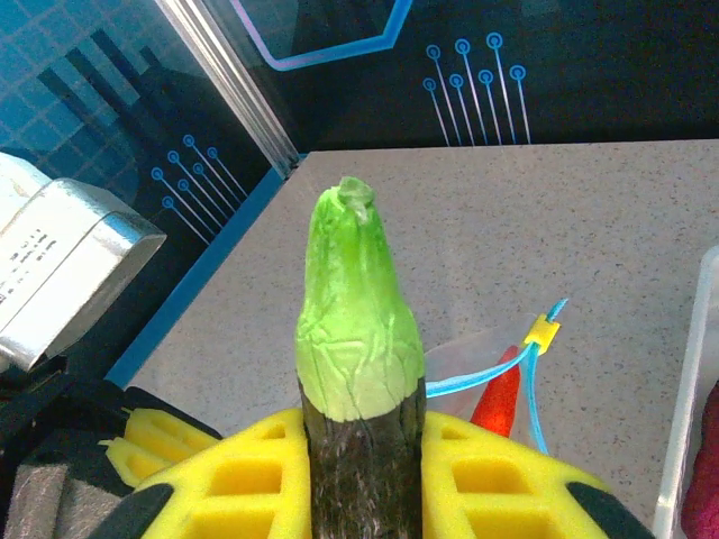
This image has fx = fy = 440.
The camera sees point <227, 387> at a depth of 48.3 cm.
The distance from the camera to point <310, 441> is 7.5 cm.
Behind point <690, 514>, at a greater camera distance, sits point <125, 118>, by 34.8 cm.
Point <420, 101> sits 57.4 cm from the camera.
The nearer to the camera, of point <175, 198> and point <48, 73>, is point <48, 73>.
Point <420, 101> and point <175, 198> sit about 38.4 cm from each other.
